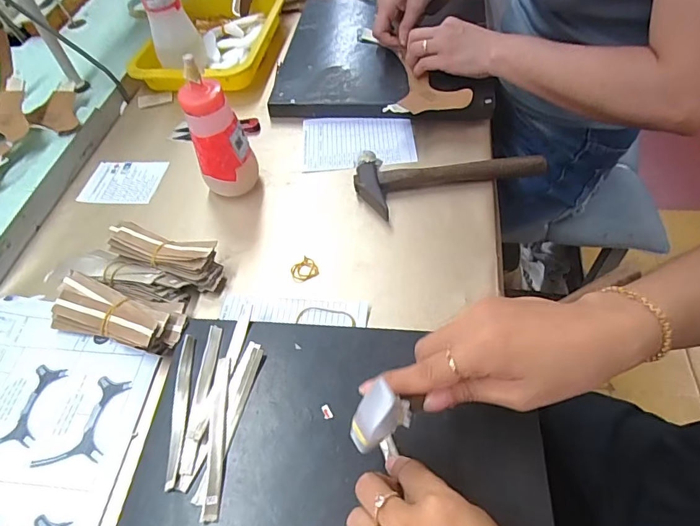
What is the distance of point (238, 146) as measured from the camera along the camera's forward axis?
0.496 meters

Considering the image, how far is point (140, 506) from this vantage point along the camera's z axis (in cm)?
32.7

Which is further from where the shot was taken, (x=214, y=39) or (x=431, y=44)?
(x=214, y=39)

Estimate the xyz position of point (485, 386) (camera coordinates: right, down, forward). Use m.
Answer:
(0.081, 0.074, 0.271)

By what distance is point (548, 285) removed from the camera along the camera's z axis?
1.057 m

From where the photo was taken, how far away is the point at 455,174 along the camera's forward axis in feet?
1.688

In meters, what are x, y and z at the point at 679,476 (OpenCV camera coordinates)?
(0.266, 0.172, 0.365)

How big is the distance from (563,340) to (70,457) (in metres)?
0.389

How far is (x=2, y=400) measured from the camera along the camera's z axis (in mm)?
408

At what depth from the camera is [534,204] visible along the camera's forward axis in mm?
677

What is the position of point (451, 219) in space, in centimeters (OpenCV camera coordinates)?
(11.1, -4.7, 49.8)

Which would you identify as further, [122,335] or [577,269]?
[577,269]

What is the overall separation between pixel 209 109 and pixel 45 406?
31.2 cm

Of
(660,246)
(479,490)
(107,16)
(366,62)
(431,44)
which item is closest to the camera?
(479,490)

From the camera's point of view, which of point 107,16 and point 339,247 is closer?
point 339,247

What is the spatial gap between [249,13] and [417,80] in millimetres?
354

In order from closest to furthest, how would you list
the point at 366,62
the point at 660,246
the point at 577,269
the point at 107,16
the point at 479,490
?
the point at 479,490
the point at 366,62
the point at 660,246
the point at 107,16
the point at 577,269

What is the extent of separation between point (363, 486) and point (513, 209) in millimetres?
516

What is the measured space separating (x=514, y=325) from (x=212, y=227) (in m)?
0.364

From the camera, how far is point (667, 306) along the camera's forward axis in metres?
0.294

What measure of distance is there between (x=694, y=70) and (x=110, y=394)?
595mm

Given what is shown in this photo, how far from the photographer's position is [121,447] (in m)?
0.377

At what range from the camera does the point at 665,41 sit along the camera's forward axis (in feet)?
1.323
